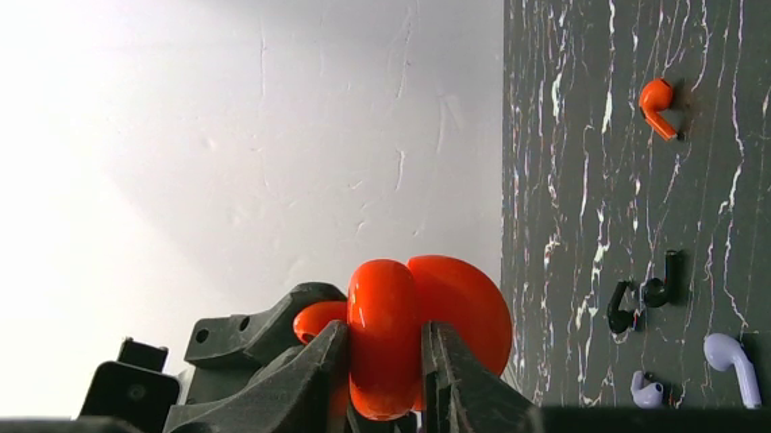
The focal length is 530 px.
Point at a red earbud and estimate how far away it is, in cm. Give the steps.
Location: (656, 96)
Endpoints: (655, 80), (658, 132)
Size in the image = sqrt((658 - 655)**2 + (132 - 80)**2) = 52 px
Physical size ~ 2.6 cm
Depth = focal length * physical size / size in the image = 530 * 2.6 / 52 = 26.5 cm
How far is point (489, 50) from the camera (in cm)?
70.8
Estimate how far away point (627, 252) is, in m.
0.324
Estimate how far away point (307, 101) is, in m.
0.728
